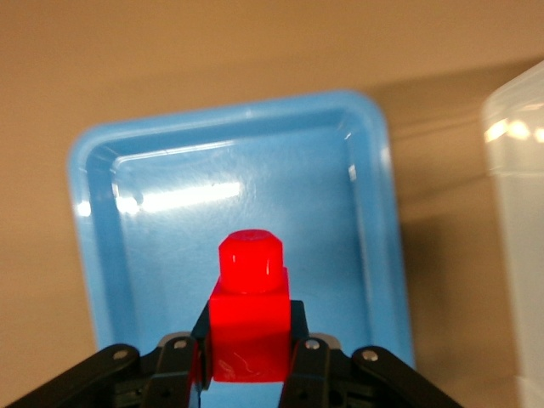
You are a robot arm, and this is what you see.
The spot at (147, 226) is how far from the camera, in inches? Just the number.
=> 11.6
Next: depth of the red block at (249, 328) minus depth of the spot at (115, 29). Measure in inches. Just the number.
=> -6.3
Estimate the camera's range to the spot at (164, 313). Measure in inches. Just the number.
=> 11.8
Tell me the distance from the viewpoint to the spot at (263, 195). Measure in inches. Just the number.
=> 11.5
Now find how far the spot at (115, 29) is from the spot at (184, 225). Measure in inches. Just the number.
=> 7.2
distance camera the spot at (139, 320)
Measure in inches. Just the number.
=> 11.8
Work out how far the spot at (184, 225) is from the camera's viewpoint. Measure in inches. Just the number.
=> 11.6
